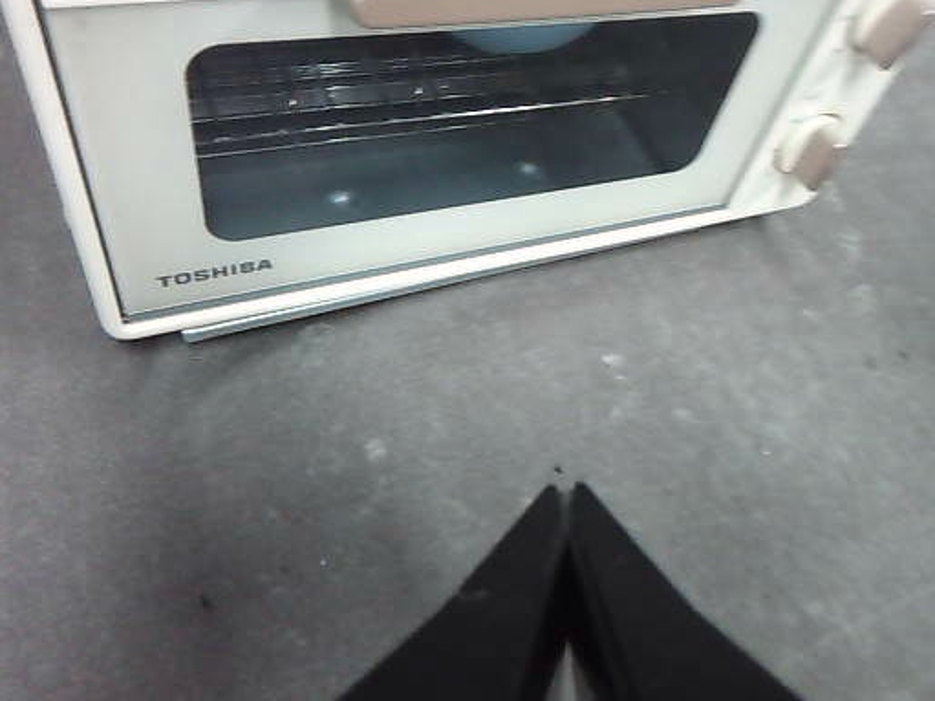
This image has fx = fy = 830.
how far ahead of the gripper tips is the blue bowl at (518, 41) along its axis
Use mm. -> 211
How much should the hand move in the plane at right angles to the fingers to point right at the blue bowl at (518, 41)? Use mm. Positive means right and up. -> (-19, +56)
